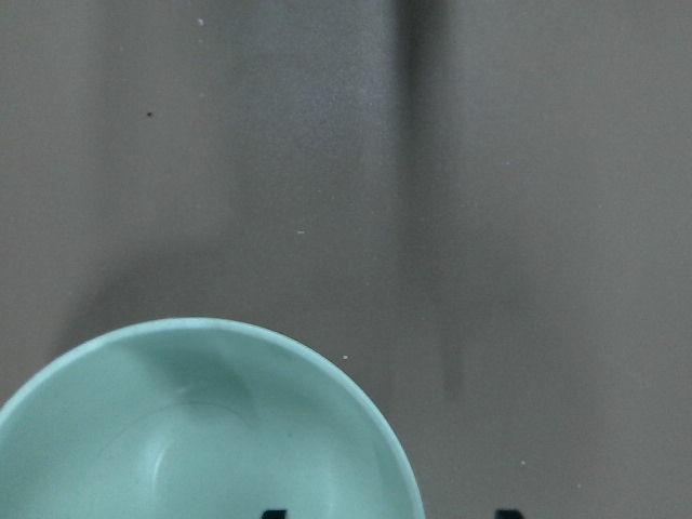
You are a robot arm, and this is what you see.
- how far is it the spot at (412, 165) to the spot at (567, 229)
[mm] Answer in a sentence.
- The actual distance between the spot at (412, 165) and the spot at (567, 229) is close to 70 mm.
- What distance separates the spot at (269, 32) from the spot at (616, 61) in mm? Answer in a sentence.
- Measured in 3D, the distance from the spot at (269, 32) to the spot at (616, 61) is 147 mm.
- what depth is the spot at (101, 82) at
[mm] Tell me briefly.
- The spot at (101, 82) is at a depth of 204 mm.
